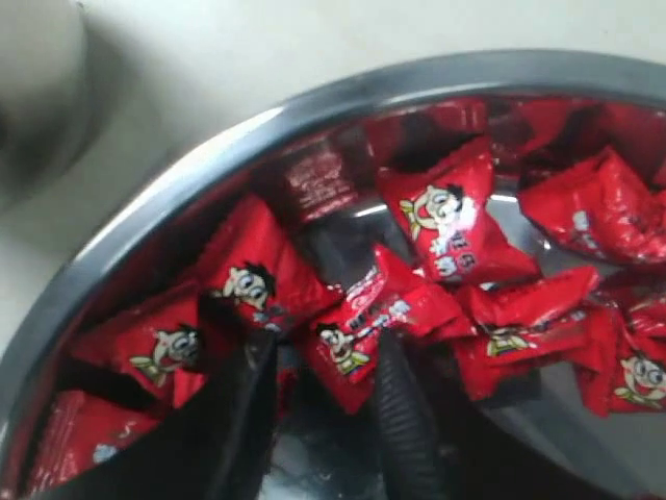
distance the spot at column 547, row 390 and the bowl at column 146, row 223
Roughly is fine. approximately 11 centimetres
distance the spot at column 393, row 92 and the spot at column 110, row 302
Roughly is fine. approximately 7 centimetres
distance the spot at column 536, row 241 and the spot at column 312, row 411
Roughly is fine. approximately 8 centimetres
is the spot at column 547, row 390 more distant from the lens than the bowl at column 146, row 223 yes
